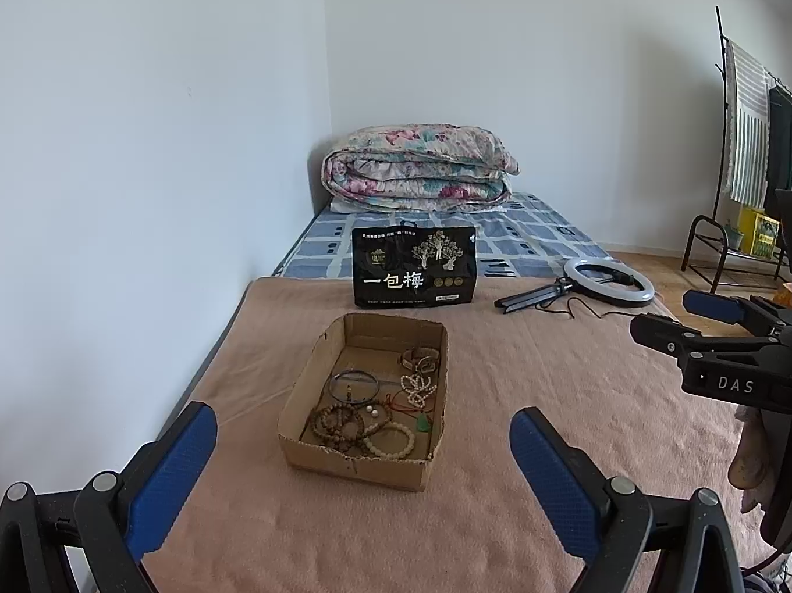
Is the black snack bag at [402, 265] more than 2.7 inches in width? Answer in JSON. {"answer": true}
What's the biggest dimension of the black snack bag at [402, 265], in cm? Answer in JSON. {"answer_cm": 23.4}
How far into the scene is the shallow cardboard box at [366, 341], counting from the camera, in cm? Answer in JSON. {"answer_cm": 56.4}
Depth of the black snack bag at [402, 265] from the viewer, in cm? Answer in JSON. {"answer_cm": 64.9}
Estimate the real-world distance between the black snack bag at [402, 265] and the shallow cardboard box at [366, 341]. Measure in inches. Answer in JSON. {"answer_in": 6.7}
